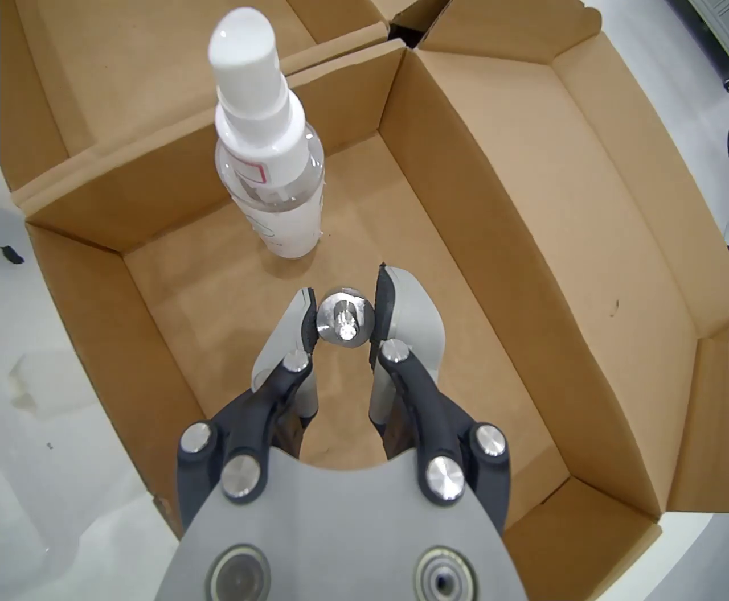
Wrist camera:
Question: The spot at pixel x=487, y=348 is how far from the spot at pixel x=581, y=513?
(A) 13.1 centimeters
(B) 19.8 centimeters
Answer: (A) 13.1 centimeters

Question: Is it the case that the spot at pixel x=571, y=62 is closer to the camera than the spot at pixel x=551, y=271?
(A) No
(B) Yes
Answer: (A) No

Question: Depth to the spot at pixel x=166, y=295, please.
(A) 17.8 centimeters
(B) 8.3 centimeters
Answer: (A) 17.8 centimeters

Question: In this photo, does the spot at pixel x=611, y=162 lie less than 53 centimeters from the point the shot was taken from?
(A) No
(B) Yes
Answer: (B) Yes

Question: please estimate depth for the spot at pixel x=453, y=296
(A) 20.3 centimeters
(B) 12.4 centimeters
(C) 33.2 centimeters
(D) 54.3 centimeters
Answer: (A) 20.3 centimeters

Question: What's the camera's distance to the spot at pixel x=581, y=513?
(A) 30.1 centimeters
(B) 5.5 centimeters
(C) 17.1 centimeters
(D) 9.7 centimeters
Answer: (C) 17.1 centimeters

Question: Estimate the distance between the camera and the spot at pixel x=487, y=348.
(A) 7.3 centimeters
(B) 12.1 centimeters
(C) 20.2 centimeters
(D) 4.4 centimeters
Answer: (C) 20.2 centimeters

